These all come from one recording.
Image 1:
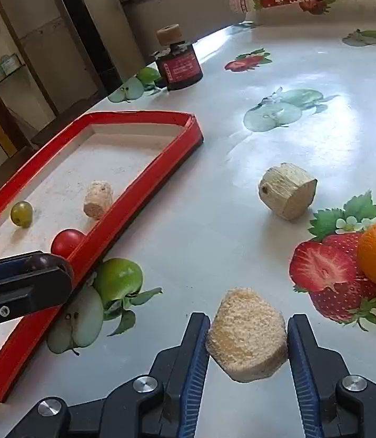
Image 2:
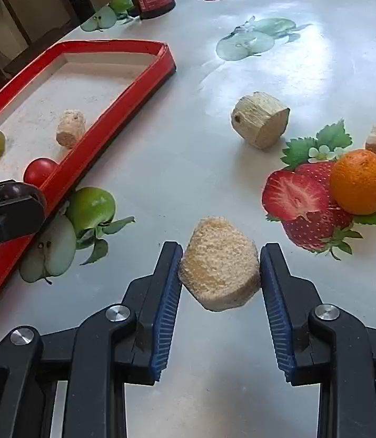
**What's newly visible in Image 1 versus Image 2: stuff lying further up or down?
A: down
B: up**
B

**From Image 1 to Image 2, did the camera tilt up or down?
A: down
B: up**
A

